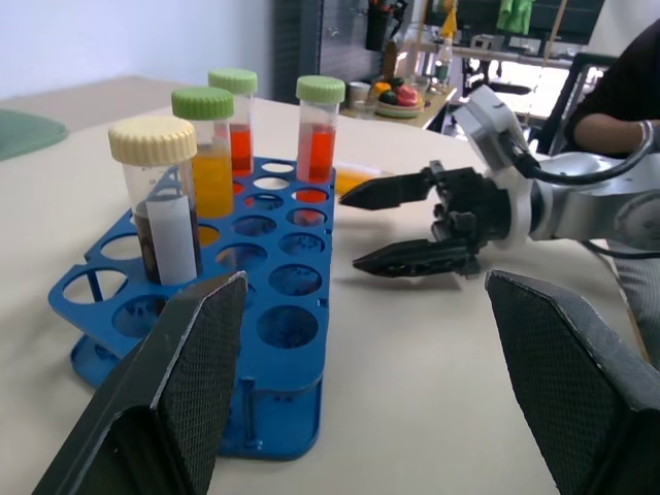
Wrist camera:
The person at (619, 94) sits 891 mm from the camera.
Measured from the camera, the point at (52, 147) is 474 mm away.
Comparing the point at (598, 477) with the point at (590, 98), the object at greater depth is the point at (590, 98).
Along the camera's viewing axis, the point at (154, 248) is 188 mm out.
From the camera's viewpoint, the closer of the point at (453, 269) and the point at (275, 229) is the point at (275, 229).
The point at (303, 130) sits 299 mm from the camera.
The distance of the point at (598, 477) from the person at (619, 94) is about 1091 mm.
